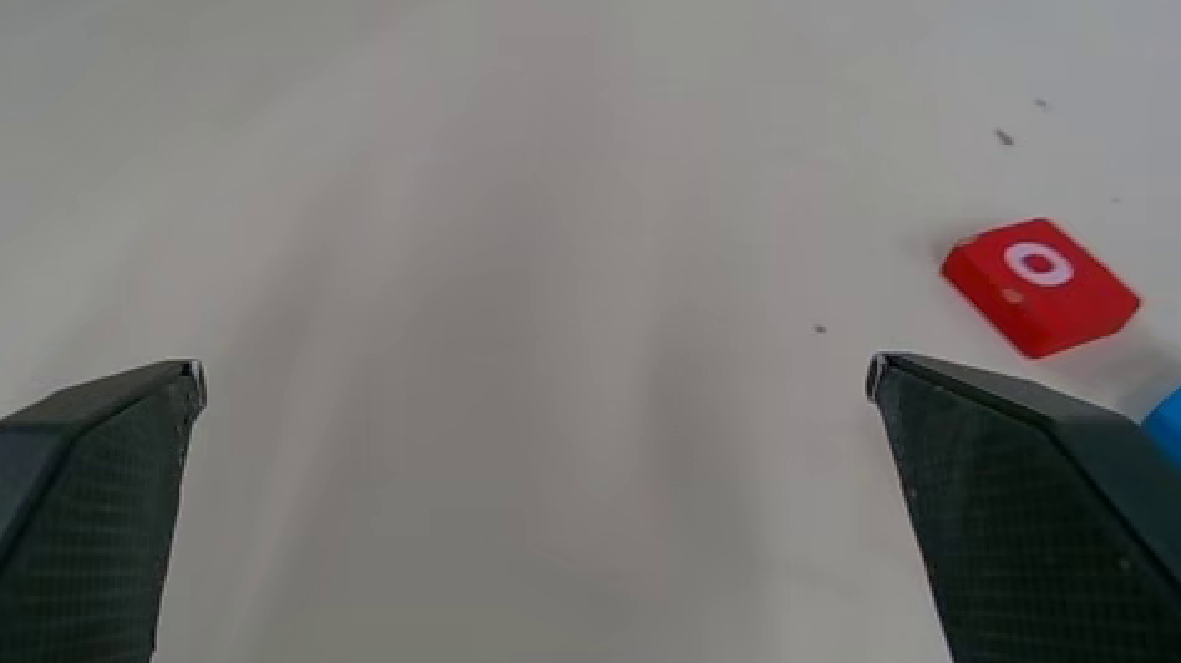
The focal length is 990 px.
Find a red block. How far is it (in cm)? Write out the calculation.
Pixel: (1037, 285)
Opposite edges: (987, 233), (1095, 340)
Size in pixels = sqrt((1095 - 987)**2 + (340 - 233)**2) = 152 px
Real size ~ 3.2 cm
Depth = focal length * real size / size in pixels = 990 * 3.2 / 152 = 20.8 cm
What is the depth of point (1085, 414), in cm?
7.6
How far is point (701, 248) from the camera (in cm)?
22.2
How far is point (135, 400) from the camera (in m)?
0.086
